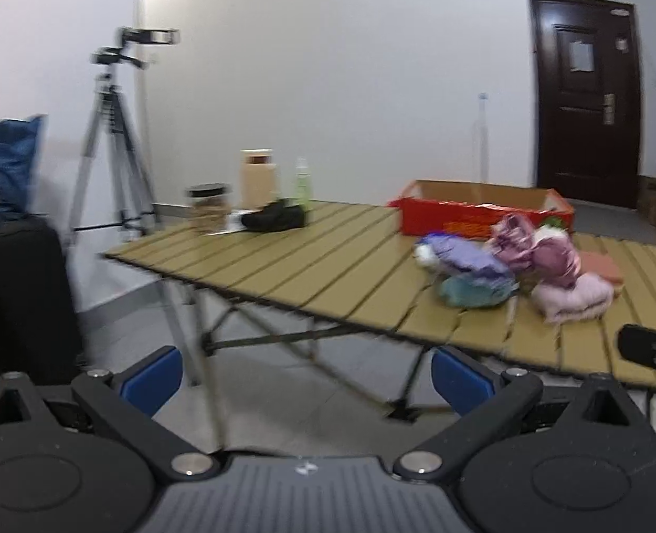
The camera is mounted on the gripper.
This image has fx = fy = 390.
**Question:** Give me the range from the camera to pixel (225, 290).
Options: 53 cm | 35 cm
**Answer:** 53 cm

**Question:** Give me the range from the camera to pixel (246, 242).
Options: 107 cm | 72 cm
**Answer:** 72 cm

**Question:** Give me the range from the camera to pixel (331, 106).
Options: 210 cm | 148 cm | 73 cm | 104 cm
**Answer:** 210 cm

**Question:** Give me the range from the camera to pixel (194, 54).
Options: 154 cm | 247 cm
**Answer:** 247 cm

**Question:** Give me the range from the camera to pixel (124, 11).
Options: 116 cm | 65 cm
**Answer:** 116 cm

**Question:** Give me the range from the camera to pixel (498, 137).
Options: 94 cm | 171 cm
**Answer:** 171 cm

